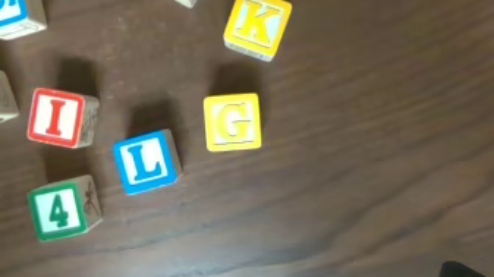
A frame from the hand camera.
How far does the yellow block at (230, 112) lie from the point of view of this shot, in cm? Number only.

26.3

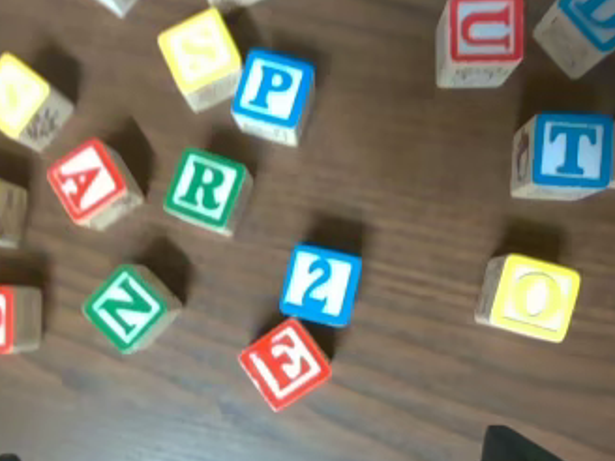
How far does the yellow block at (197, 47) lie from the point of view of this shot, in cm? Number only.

27.2

